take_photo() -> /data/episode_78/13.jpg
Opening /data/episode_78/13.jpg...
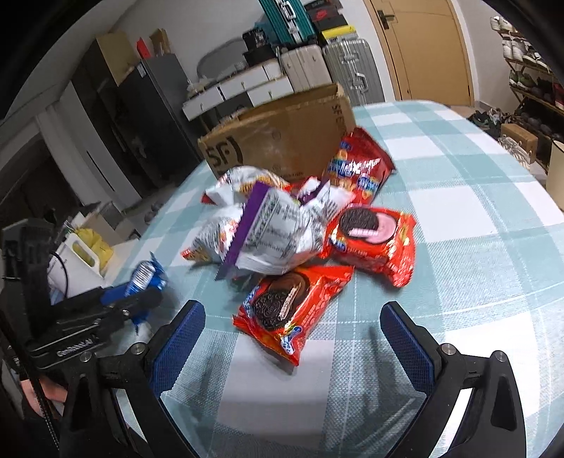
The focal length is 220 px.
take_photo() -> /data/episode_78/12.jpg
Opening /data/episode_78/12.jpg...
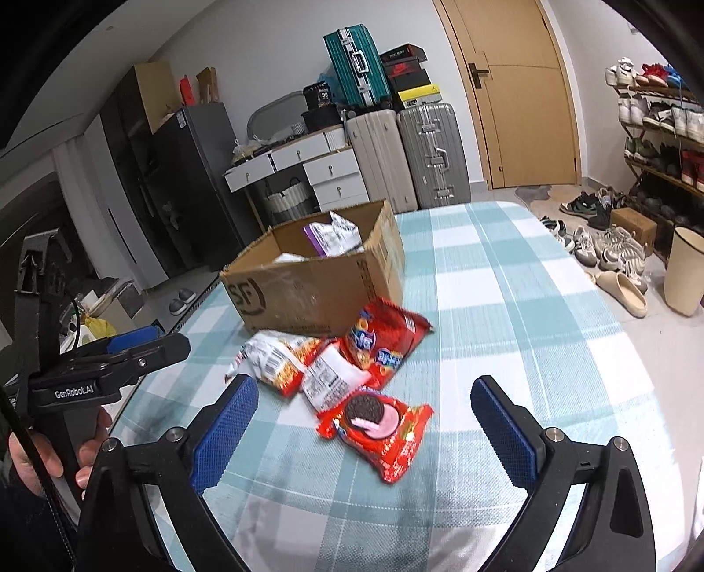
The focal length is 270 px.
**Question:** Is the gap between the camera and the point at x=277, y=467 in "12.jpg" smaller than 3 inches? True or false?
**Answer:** false

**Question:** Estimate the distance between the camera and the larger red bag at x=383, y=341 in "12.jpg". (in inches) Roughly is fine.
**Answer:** 9

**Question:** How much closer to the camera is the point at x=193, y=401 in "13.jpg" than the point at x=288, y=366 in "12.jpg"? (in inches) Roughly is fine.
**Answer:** 5

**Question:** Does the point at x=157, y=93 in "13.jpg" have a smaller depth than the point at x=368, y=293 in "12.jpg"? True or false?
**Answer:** false

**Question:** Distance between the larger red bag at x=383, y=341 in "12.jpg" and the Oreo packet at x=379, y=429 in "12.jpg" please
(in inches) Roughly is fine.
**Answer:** 3

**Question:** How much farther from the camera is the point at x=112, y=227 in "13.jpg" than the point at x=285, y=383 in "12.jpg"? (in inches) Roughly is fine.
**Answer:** 45

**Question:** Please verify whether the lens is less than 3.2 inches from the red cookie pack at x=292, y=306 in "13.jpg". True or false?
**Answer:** false

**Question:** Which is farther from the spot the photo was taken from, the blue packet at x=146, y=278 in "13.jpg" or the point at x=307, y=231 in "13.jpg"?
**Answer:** blue packet at x=146, y=278 in "13.jpg"

